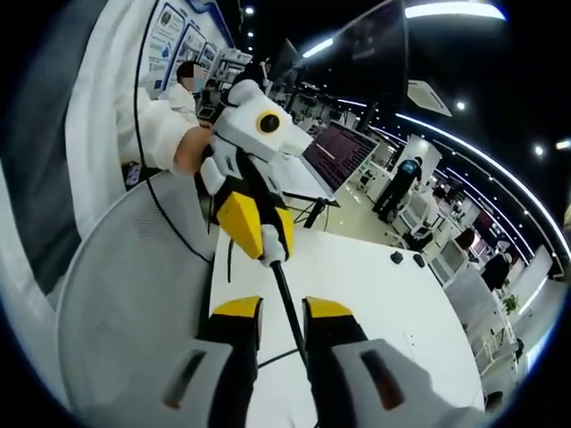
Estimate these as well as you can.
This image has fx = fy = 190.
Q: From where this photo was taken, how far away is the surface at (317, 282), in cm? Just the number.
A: 50.0
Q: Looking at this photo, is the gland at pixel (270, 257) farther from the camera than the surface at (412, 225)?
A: no
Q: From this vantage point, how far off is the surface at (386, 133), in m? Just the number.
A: 5.074
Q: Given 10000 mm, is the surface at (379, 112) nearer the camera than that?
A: yes
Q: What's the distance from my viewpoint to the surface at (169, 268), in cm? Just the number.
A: 25.8
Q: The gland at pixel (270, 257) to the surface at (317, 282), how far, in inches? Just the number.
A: 16.4
